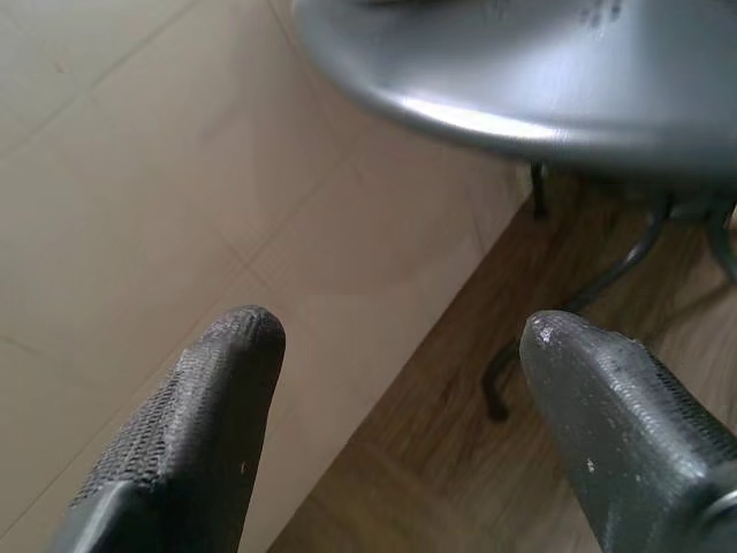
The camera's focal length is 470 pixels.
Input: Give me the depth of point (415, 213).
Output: around 75.3 cm
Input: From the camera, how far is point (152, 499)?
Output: around 5.5 cm
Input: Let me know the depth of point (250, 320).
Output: around 8.8 cm
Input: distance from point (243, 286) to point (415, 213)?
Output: around 32.6 cm
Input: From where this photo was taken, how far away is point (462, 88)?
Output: around 22.5 cm
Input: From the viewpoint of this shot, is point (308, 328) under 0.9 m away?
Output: yes
